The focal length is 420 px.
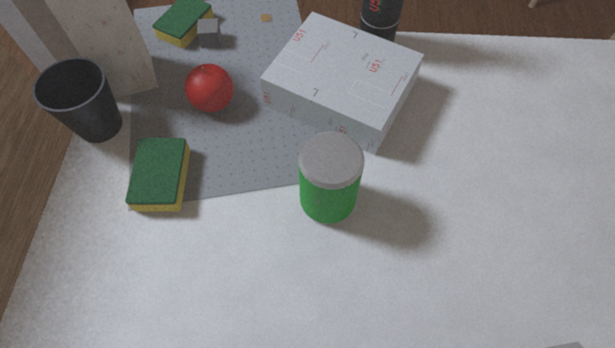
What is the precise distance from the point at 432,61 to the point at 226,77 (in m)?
0.332

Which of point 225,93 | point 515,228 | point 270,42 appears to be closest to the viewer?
point 515,228

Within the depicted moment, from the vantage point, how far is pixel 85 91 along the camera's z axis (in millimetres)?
597

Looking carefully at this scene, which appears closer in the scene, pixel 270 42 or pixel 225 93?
pixel 225 93

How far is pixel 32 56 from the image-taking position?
1.640 m

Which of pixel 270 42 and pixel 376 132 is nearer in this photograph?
pixel 376 132

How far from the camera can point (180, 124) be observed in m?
0.614

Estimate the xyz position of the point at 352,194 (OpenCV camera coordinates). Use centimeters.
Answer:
(5.2, 2.4, 48.0)

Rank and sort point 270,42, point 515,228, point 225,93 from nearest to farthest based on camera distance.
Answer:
point 515,228 → point 225,93 → point 270,42

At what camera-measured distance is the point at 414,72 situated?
1.919ft

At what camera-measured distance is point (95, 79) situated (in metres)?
0.579

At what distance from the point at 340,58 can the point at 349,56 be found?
14mm

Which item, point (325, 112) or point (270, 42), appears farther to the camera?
point (270, 42)

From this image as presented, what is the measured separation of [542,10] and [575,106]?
1648mm

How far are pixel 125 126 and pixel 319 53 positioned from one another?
0.305m

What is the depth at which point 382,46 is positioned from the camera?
23.84 inches

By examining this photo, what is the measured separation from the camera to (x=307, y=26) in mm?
625

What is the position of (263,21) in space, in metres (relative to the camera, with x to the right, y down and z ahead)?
(-0.075, -0.263, 0.714)

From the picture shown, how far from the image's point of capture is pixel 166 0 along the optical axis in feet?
6.557

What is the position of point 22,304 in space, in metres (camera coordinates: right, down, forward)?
(-0.339, 0.155, 0.493)

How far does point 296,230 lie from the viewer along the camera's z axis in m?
0.537

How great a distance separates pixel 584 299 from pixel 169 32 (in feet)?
2.267

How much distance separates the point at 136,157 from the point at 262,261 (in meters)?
0.219
